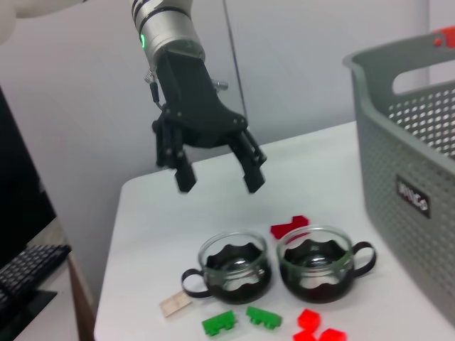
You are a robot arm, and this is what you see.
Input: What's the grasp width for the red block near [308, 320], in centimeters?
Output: Approximately 1.8 centimeters
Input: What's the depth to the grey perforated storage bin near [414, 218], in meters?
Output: Approximately 0.377 meters
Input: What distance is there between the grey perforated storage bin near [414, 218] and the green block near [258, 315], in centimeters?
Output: Approximately 16.7 centimeters
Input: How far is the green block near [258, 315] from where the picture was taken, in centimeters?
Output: Approximately 40.7 centimeters
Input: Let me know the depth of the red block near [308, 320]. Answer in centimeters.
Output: Approximately 39.2 centimeters
